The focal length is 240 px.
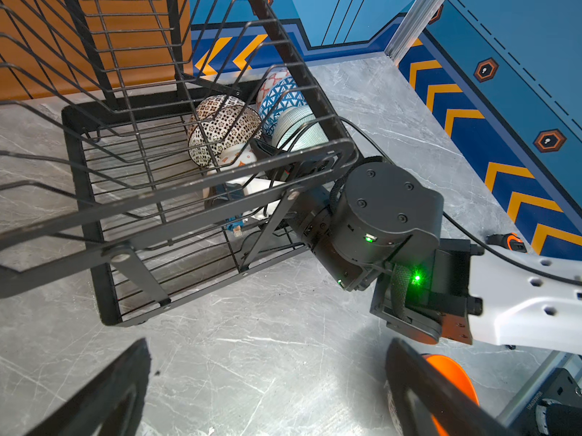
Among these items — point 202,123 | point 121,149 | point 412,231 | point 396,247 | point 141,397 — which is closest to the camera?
point 141,397

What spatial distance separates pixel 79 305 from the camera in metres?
0.283

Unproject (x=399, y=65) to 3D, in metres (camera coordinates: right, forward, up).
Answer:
(0.321, 0.754, 0.427)

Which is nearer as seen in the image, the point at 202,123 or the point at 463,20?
the point at 202,123

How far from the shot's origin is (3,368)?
0.242 metres

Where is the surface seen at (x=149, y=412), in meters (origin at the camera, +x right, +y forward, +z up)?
(-0.164, 0.272, -0.209)

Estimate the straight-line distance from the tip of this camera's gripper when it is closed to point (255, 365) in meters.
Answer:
0.269

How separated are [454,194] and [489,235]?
101mm

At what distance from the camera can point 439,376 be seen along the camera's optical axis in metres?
0.079

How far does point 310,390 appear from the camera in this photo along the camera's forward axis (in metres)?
0.336

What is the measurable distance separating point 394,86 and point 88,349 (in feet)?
2.584

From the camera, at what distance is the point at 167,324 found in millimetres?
307

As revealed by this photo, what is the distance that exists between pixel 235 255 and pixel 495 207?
0.595m

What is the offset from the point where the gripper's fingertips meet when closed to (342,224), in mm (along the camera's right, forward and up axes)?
(48, 99, 45)

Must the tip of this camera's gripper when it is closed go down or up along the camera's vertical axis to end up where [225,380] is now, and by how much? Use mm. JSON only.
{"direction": "down", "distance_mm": 144}

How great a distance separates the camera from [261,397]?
1.032ft

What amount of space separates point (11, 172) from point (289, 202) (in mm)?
417

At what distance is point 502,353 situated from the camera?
455 millimetres

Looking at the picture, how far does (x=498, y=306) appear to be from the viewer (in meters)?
0.191

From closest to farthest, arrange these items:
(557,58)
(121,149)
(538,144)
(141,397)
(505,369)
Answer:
(141,397) < (121,149) < (505,369) < (557,58) < (538,144)

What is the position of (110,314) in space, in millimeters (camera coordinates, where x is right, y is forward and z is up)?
(-200, 255, -99)

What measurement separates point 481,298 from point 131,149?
18.18 inches

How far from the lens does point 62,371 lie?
0.257 meters

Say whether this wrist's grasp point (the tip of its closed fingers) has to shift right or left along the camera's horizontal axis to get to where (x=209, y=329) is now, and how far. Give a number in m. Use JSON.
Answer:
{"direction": "left", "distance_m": 0.101}

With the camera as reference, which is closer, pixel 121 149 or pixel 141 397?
pixel 141 397

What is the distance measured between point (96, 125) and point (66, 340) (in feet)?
0.903

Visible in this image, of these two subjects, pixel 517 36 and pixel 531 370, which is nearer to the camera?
pixel 531 370
